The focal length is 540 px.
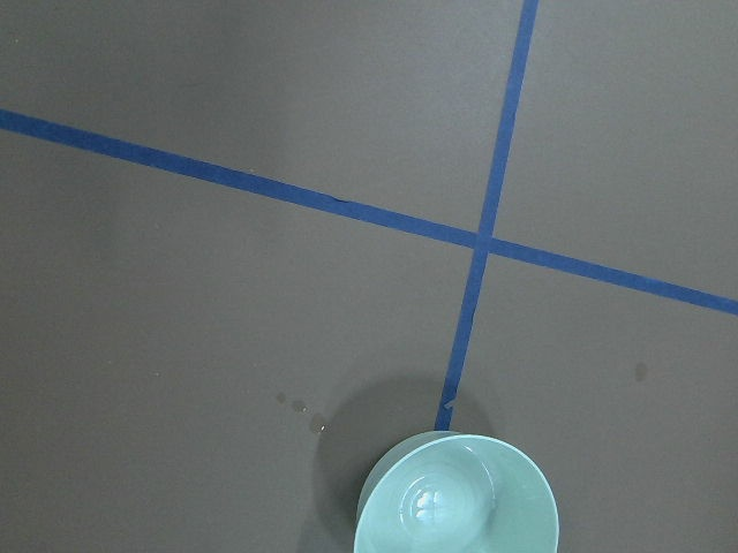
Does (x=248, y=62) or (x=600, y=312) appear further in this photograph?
(x=600, y=312)

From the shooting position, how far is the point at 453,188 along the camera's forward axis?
13.00 inches

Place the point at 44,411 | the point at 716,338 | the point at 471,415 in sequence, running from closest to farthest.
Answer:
the point at 44,411, the point at 471,415, the point at 716,338

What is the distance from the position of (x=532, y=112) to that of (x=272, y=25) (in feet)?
0.546

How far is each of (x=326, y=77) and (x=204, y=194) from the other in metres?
0.098

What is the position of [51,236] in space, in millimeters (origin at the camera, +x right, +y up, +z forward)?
(-169, 22, 285)

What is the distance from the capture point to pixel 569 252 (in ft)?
1.142

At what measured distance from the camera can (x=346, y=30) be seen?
313mm

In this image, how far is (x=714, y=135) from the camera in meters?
0.368

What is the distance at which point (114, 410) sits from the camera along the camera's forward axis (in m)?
0.294

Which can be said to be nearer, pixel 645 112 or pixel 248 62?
pixel 248 62

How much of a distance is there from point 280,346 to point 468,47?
21.4 centimetres

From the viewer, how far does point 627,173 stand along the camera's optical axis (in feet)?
1.164

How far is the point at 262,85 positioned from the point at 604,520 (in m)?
0.355

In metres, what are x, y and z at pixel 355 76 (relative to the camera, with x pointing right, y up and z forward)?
(-0.008, 0.119, 0.315)

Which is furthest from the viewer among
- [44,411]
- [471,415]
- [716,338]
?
[716,338]

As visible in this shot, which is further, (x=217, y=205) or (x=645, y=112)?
(x=645, y=112)

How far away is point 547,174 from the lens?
1.124ft

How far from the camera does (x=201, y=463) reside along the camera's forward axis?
305 mm

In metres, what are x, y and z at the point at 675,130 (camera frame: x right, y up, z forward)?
(0.207, 0.100, 0.361)

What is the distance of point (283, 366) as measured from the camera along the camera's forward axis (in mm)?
313

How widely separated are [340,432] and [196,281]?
123mm

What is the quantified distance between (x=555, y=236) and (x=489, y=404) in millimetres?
116
